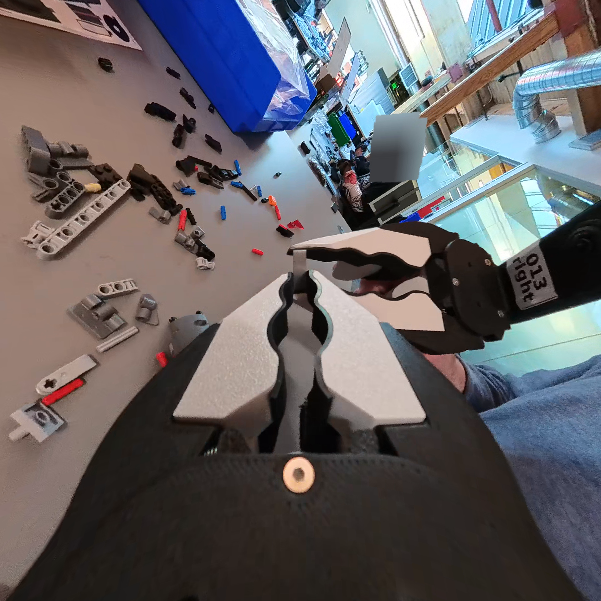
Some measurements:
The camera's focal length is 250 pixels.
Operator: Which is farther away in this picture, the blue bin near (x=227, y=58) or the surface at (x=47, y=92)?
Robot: That's the blue bin near (x=227, y=58).
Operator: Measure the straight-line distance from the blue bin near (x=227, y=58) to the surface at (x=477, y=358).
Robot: 357.6 cm or so.
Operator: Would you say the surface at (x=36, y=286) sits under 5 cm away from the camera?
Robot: no
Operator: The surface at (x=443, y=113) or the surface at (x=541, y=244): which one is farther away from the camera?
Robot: It would be the surface at (x=443, y=113).
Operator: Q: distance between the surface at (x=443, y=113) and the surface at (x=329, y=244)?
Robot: I'd say 425.9 cm.
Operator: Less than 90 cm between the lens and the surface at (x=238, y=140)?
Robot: yes
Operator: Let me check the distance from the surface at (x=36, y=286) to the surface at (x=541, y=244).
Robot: 29.3 cm
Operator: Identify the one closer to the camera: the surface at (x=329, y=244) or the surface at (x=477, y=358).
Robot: Should be the surface at (x=329, y=244).
